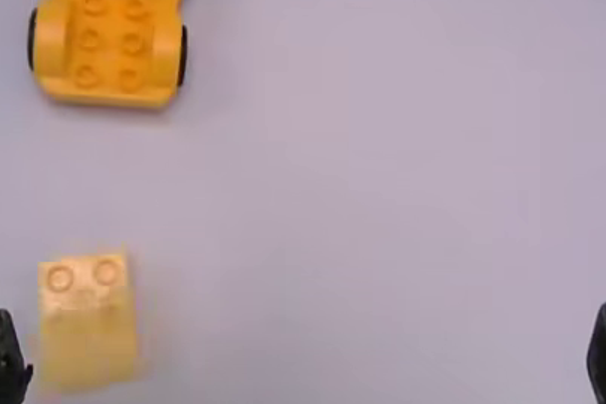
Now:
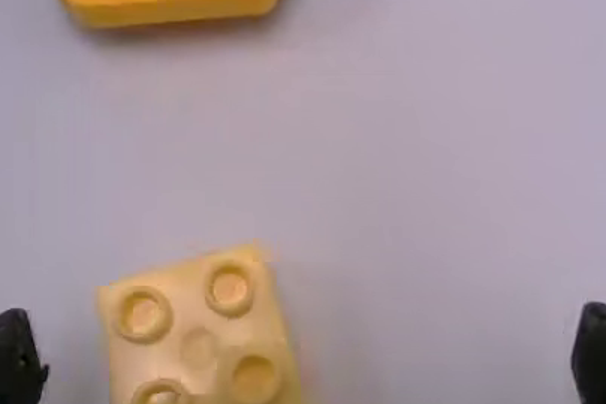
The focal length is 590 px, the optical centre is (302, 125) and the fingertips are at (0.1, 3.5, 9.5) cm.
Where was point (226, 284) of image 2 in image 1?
[104, 268]
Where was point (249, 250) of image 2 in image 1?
[121, 255]
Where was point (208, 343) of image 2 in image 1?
[90, 296]
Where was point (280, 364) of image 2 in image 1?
[125, 311]
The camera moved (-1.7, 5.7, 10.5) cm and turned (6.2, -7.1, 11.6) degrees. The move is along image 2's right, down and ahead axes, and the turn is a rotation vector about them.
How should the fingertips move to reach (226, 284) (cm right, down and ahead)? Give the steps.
Match in image 1: (104, 268)
Lens distortion: small
Without the rotation = (104, 268) rotated by (-6.2, 7.1, -11.6) degrees = (216, 362)
Disparity in y = 362 - 284 = 78 px
Pixels from centre = 362 - 125 = 237 px
Depth = (focal length × move down - pixels from centre × move ahead) / disparity = (590 × 5.7 - 237 × 10.5) / 78 = (3363 - 2488.5) / 78 = 874.5 / 78 = 11.2 cm
Right of the camera = (x - centre x) × depth / focal length = (226 - 302) × 11.2 / 590 = -1.4 cm
Down from the camera = (y - centre y) × depth / focal length = (284 - 125) × 11.2 / 590 = 3.0 cm
From the fingertips = (right, down, depth) - fingertips = (-1.4, 3.0, 11.2) - (0.1, 3.5, 9.5) = (-1.5, -0.5, 1.7) cm
If I closed now, would that point be between the fingertips? no
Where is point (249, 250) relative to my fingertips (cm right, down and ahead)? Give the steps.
Match in image 1: (121, 255)
Lens distortion: small
Without the rotation = (121, 255) rotated by (-6.2, 7.1, -11.6) degrees = (230, 346)
Disparity in y = 346 - 250 = 96 px
Pixels from centre = 346 - 125 = 221 px
Depth = (focal length × move down - pixels from centre × move ahead) / disparity = (590 × 5.7 - 221 × 10.5) / 96 = (3363 - 2320.5) / 96 = 1042.5 / 96 = 10.9 cm
Right of the camera = (x - centre x) × depth / focal length = (249 - 302) × 10.9 / 590 = -1.0 cm
Down from the camera = (y - centre y) × depth / focal length = (250 - 125) × 10.9 / 590 = 2.3 cm
From the fingertips = (right, down, depth) - fingertips = (-1.0, 2.3, 10.9) - (0.1, 3.5, 9.5) = (-1.1, -1.2, 1.4) cm
If I closed now, would that point be between the fingertips? no
